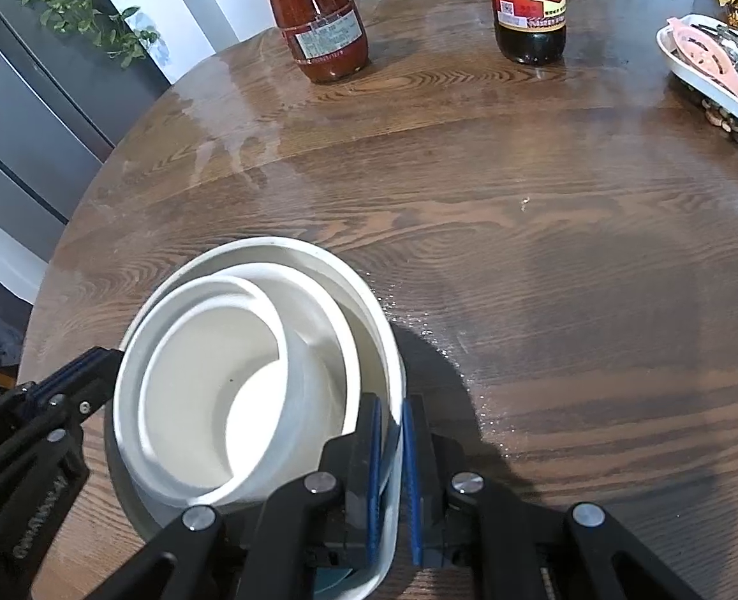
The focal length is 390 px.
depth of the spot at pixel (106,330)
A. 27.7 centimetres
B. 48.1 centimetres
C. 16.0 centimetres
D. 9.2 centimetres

A.

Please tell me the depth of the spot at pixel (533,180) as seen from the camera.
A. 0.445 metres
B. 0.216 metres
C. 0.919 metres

B.

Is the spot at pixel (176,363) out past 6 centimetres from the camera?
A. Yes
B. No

A.

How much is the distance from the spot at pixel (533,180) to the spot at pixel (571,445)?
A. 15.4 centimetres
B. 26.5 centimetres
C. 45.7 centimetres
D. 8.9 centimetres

A.

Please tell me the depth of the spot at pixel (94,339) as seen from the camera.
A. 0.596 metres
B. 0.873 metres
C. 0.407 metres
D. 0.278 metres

D.

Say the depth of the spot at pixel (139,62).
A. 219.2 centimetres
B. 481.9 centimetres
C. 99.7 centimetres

C.

